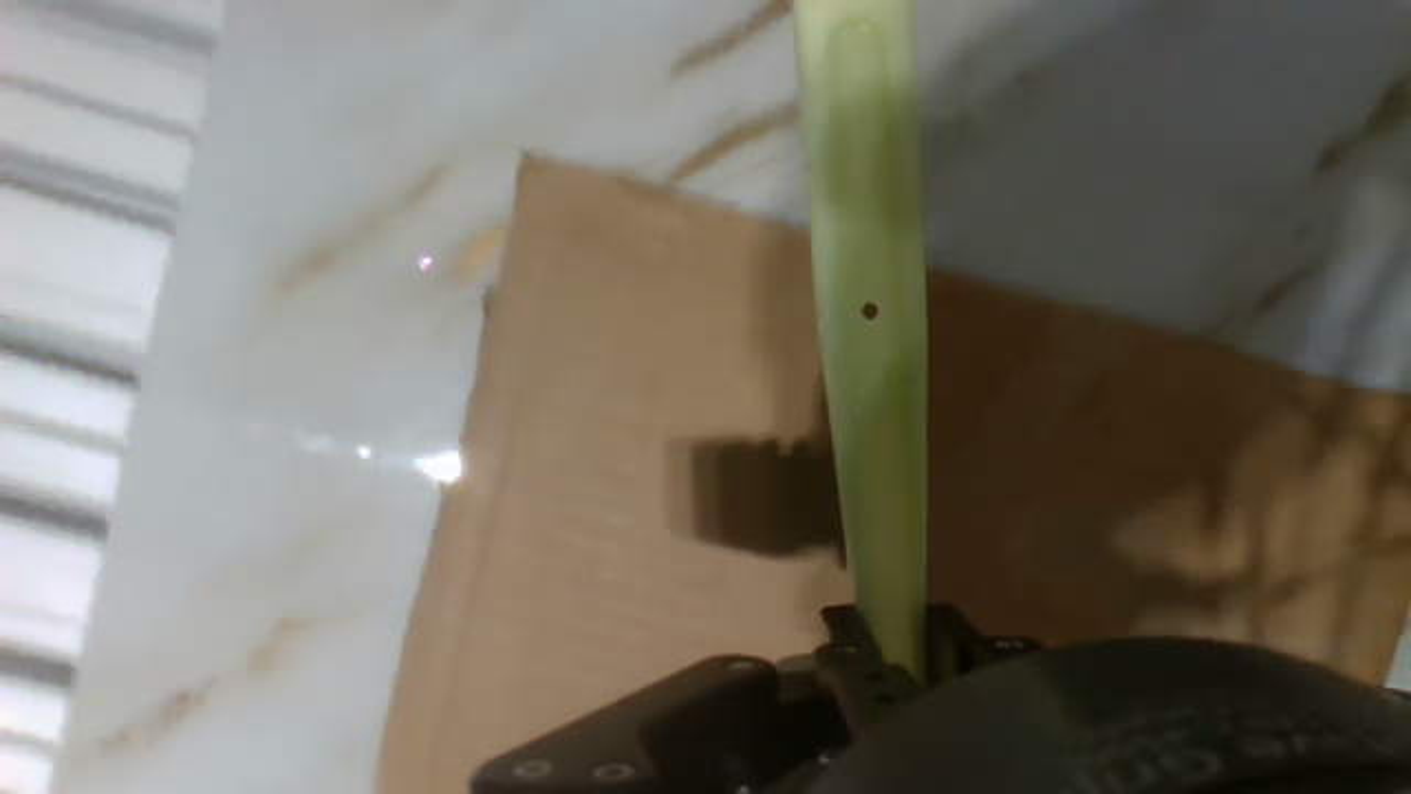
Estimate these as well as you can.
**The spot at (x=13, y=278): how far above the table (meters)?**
It's 0.000 metres up.

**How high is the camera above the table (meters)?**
It's 0.295 metres up.

